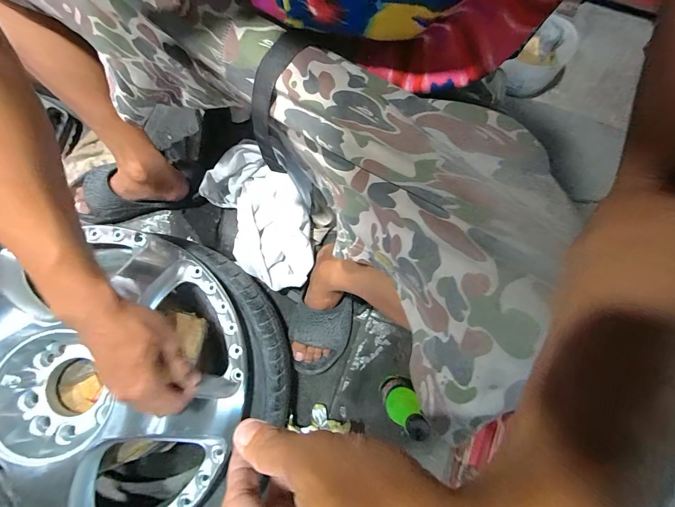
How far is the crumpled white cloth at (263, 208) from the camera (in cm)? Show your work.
Opposite edges: (229, 148), (303, 285)
Actual span ≈ 29.9 cm
Span in the image = sqrt((303 - 229)^2 + (285 - 148)^2) = 156 px
Focal length ≈ 310 px
Distance from the camera = focal length * actual span / span in the image = 310 * 29.9 / 156 = 59.4 cm
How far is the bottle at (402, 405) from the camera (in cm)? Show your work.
Opposite edges: (390, 376), (417, 441)
Actual span ≈ 11.8 cm
Span in the image = sqrt((417 - 390)^2 + (441 - 376)^2) = 70 px
Distance from the camera = focal length * actual span / span in the image = 310 * 11.8 / 70 = 52.3 cm
